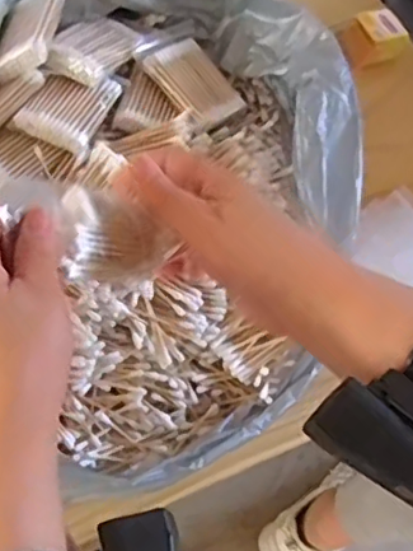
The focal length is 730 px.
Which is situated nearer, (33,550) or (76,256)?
(33,550)

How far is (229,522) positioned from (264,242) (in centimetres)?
74.7

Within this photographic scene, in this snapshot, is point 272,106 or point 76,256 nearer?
point 76,256

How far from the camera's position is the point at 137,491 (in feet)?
1.53

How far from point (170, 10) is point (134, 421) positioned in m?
0.33

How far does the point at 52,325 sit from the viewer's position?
0.33 m

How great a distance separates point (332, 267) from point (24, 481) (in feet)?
0.60

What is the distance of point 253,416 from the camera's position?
1.677 ft

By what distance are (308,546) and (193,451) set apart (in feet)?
1.71

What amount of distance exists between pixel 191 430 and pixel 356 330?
0.661ft

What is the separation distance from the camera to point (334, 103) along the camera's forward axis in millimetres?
536

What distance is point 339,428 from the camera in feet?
1.12

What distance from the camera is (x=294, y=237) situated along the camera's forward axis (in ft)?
1.26

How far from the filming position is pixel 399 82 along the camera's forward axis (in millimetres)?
750

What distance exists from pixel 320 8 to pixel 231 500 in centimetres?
66.0

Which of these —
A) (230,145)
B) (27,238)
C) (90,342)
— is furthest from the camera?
(230,145)

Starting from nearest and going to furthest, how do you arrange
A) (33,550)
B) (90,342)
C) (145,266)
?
1. (33,550)
2. (145,266)
3. (90,342)

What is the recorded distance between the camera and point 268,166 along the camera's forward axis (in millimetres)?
582

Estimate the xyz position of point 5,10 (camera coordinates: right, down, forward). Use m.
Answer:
(-0.157, -0.204, 0.582)

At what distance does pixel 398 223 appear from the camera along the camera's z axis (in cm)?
65.0

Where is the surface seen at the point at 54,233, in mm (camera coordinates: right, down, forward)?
(-78, -21, 372)

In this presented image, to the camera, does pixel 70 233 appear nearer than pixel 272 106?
Yes

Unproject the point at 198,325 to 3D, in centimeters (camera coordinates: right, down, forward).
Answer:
(-0.6, 3.6, 52.5)
